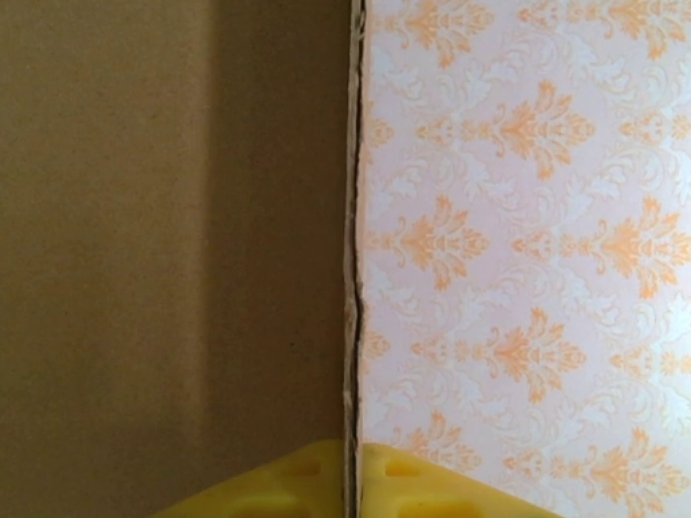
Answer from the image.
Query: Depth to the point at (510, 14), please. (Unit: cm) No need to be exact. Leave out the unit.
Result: 33
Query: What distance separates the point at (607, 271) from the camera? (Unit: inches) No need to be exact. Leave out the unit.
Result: 13
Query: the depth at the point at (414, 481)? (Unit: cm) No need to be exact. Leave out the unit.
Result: 8
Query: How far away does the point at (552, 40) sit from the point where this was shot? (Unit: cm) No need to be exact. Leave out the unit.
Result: 32
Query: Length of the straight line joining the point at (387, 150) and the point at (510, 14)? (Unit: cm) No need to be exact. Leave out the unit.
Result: 11
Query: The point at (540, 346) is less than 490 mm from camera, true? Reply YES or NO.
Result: YES
